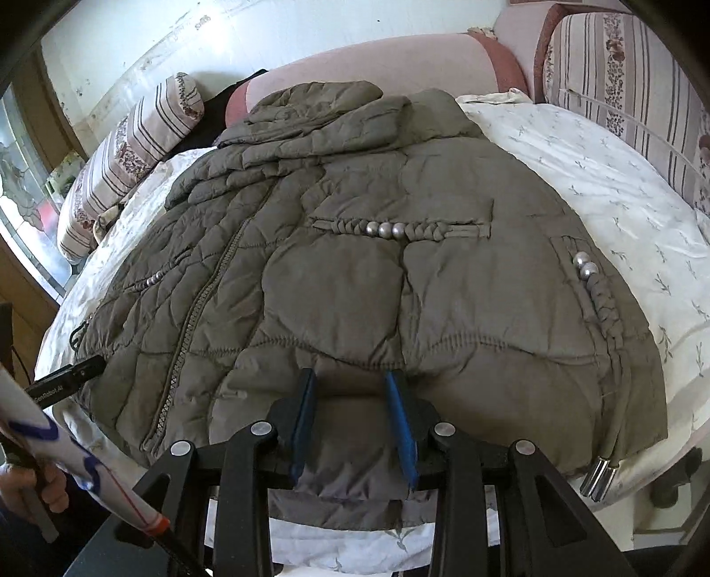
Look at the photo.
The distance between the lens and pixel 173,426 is 113 mm.
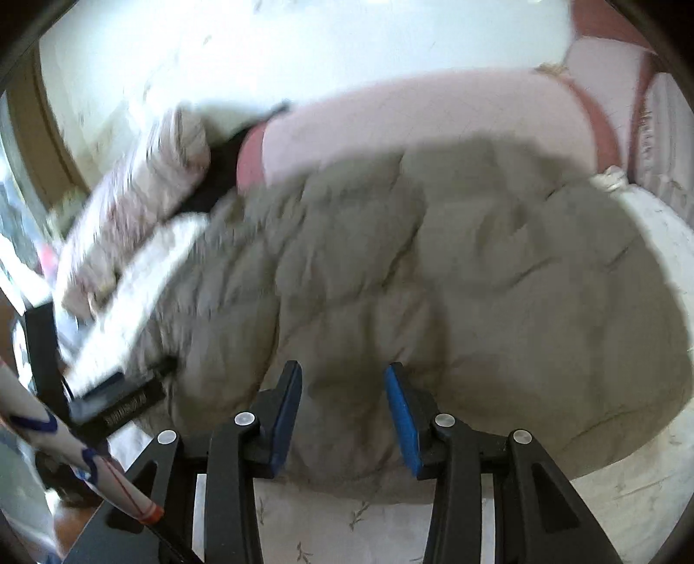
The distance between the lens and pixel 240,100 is 589 mm.
